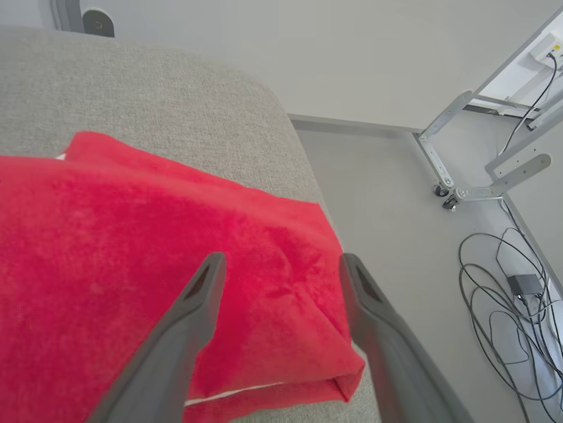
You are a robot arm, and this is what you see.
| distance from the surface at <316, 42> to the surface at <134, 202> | 61.4 centimeters |
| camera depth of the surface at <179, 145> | 24.5 centimeters |
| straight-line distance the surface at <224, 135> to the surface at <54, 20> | 37.7 centimeters |
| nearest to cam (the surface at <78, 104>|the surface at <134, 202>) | the surface at <134, 202> |
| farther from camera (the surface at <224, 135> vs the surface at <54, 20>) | the surface at <54, 20> |
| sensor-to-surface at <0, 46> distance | 23.0 centimeters |
